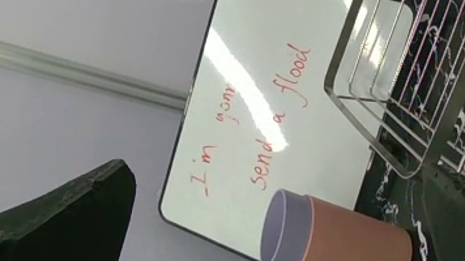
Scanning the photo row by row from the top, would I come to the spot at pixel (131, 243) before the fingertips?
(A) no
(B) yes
A

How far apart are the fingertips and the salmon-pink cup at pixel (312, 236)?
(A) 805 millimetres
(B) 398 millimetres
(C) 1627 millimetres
B

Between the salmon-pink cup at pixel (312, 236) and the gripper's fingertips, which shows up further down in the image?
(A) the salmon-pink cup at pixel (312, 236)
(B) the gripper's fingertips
A

